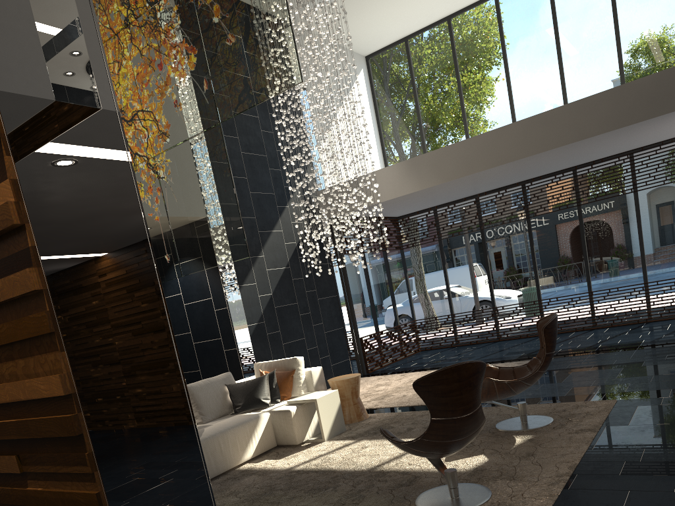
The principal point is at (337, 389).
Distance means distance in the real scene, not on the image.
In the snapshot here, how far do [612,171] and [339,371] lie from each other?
558 cm

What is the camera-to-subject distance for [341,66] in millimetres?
10455

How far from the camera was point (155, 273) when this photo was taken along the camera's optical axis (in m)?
1.48

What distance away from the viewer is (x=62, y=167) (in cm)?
129

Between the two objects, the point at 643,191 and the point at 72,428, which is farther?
the point at 643,191

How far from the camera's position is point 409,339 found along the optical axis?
11560mm

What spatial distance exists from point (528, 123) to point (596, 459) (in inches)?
225

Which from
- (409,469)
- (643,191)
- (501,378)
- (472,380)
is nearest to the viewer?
(472,380)

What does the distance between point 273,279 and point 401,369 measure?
114 inches

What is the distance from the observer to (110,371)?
135cm

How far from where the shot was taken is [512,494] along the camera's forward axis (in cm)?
354

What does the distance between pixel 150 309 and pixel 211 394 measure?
4696mm

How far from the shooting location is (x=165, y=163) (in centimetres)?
264

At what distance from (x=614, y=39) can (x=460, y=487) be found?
344 inches

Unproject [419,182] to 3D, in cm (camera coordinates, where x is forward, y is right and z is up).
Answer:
(881, 127, 321)

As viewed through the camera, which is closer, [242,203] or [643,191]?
[242,203]

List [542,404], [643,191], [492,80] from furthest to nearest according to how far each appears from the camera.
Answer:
[492,80], [643,191], [542,404]

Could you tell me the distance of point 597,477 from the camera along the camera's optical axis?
357cm

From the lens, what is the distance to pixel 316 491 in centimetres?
437

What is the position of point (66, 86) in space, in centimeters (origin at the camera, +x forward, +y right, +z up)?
(132, -63, 70)

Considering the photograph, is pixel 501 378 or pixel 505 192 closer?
pixel 501 378

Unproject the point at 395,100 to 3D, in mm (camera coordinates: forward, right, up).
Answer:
(11089, 1125, 5641)

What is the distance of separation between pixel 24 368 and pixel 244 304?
6.70 m
